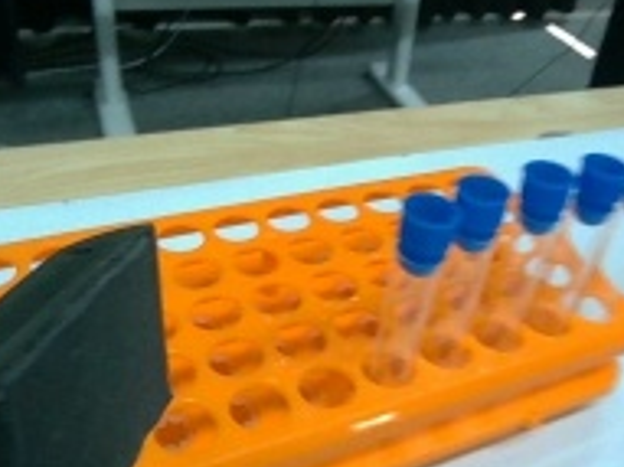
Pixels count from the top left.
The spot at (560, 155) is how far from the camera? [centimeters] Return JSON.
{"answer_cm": 46.5}
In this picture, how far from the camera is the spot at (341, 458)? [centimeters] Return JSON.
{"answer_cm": 22.9}
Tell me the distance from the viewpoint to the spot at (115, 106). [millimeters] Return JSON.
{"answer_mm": 1701}
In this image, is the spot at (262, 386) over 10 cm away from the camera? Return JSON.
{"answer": true}
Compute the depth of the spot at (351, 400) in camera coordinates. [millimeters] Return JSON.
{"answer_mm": 226}
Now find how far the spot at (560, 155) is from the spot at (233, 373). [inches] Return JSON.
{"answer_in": 12.3}
